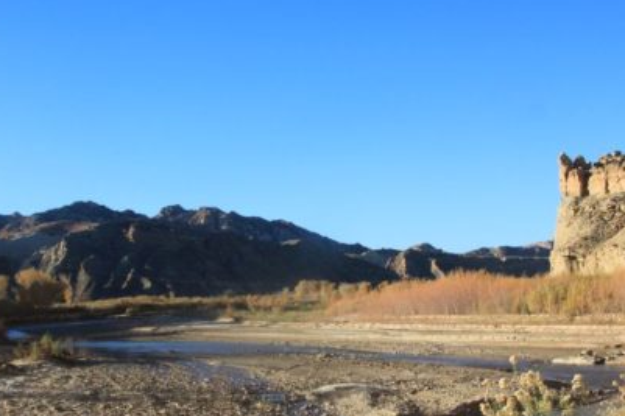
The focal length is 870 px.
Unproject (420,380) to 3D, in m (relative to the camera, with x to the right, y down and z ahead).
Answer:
(2.70, 4.34, 21.47)

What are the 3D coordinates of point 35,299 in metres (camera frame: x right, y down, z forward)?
(-23.12, 7.76, 74.60)

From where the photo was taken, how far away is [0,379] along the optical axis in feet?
74.6

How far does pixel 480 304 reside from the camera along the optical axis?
144 ft

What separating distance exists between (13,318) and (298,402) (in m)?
47.8

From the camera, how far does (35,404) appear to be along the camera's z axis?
58.2 ft

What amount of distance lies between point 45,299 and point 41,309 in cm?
665

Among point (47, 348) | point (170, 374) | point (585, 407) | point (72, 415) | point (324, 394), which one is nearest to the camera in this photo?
point (585, 407)

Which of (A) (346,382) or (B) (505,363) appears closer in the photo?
(A) (346,382)

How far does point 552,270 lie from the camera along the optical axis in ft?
249

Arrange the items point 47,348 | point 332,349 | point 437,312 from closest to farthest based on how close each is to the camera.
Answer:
point 47,348 → point 332,349 → point 437,312

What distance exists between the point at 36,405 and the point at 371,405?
261 inches

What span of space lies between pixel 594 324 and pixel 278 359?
1209 cm

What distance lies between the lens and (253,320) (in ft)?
190

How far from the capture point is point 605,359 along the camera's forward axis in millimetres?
24572

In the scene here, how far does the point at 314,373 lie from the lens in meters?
25.4

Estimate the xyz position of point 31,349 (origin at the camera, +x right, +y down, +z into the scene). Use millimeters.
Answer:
(-9316, 4755, 29673)

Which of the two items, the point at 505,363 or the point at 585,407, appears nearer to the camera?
the point at 585,407

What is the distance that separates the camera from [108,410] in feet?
55.9

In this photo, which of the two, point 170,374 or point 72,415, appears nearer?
point 72,415

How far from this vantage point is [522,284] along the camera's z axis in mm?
45150

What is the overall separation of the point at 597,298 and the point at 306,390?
20.5 metres

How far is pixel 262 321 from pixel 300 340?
45.1 feet
